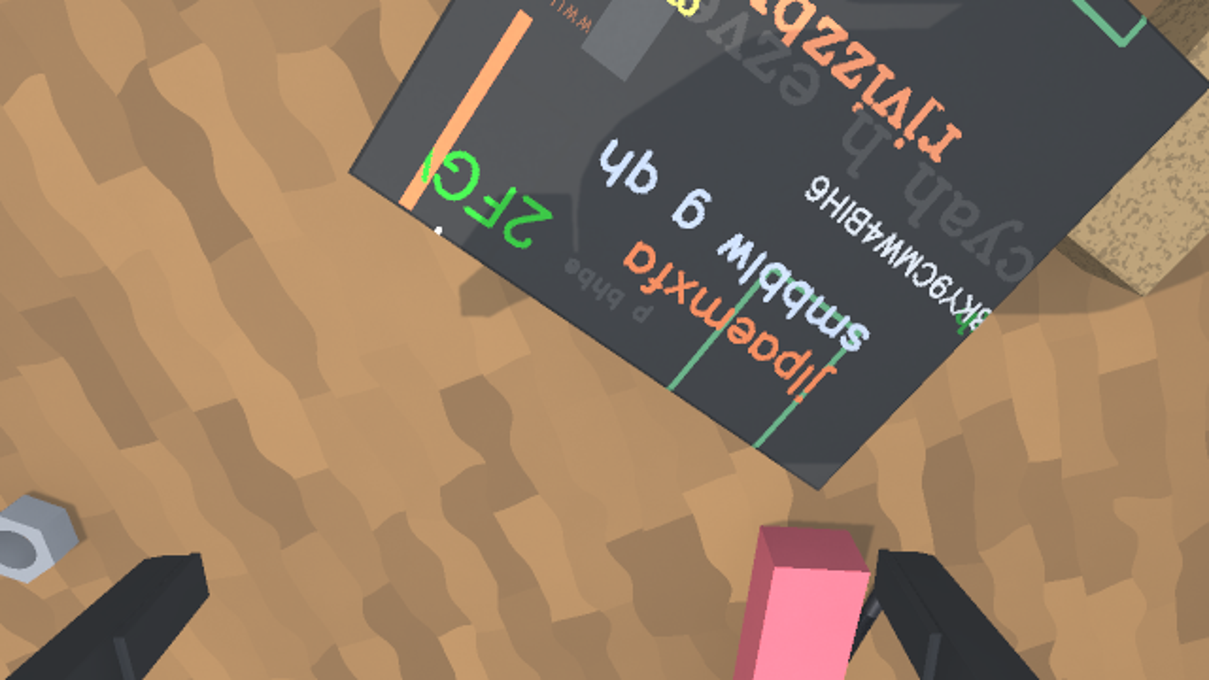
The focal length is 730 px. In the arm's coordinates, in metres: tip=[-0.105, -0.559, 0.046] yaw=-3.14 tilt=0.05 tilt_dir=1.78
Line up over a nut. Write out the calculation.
Nut: pixel (42, 529)
Where the gripper would land: (565, 346)
Error right in the picture ≈ -0.140 m
Error up in the picture ≈ -0.048 m
Picture right, in the arm's axes = (cos(yaw), sin(yaw)) = (cos(-3.14), sin(-3.14)) = (-1.000, -0.002)
Picture up, in the arm's axes = (-sin(yaw), cos(yaw)) = (0.002, -1.000)
Move = error right × picture right + error up × picture up = -0.140 × (-1.000, -0.002) + (-0.048) × (0.002, -1.000) = (0.140, 0.048) m
Target = tip + move = (-0.105, -0.559) + (0.140, 0.048) = (0.035, -0.511) m
Distance to move = √(0.140² + 0.048²) = 0.148 m
Lined up to begin with (within 0.02 m)? 0.148 ≥ 0.02, so no
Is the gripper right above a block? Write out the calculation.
Block: pixel (801, 605)
Where the gripper would land: (565, 346)
Error right in the picture ≈ 0.063 m
Error up in the picture ≈ -0.067 m
Picture right, in the arm's axes = (cos(yaw), sin(yaw)) = (cos(-3.14), sin(-3.14)) = (-1.000, -0.002)
Picture up, in the arm's axes = (-sin(yaw), cos(yaw)) = (0.002, -1.000)
Move = error right × picture right + error up × picture up = 0.063 × (-1.000, -0.002) + (-0.067) × (0.002, -1.000) = (-0.063, 0.067) m
Target = tip + move = (-0.105, -0.559) + (-0.063, 0.067) = (-0.168, -0.492) m
Distance to move = √((-0.063)² + 0.067²) = 0.092 m
Lined up (within 0.02 m)? 0.092 ≥ 0.02, so no
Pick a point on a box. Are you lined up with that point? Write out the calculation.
Box: pixel (775, 180)
Where the gripper would land: (565, 346)
Error right in the picture ≈ 0.037 m
Error up in the picture ≈ 0.051 m
Picture right, in the arm's axes = (cos(yaw), sin(yaw)) = (cos(-3.14), sin(-3.14)) = (-1.000, -0.002)
Picture up, in the arm's axes = (-sin(yaw), cos(yaw)) = (0.002, -1.000)
Move = error right × picture right + error up × picture up = 0.037 × (-1.000, -0.002) + 0.051 × (0.002, -1.000) = (-0.037, -0.051) m
Target = tip + move = (-0.105, -0.559) + (-0.037, -0.051) = (-0.142, -0.610) m
Distance to move = √((-0.037)² + (-0.051)²) = 0.063 m
Lined up (within 0.02 m)? 0.063 ≥ 0.02, so no
